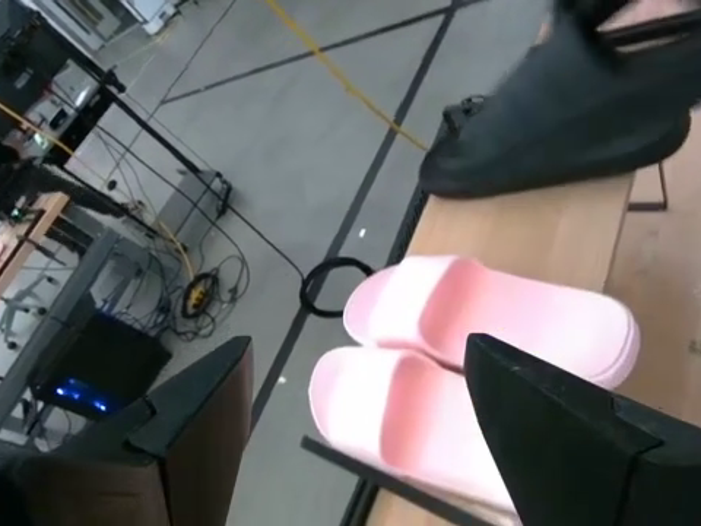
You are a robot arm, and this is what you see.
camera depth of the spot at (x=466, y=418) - 0.36 m
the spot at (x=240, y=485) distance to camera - 1.75 m
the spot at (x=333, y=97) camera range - 2.86 m
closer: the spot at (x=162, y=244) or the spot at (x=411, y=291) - the spot at (x=411, y=291)
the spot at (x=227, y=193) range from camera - 2.93 m
